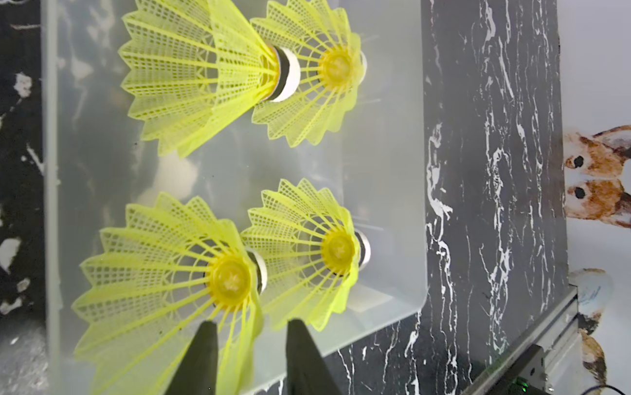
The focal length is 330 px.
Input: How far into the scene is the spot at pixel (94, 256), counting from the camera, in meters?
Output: 0.12
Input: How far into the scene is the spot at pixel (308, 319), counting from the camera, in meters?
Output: 0.16
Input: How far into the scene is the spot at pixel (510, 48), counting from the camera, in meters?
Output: 0.43
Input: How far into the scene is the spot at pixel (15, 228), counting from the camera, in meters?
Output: 0.10
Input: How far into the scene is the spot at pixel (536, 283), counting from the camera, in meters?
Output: 0.52
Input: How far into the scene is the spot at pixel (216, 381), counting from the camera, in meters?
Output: 0.09
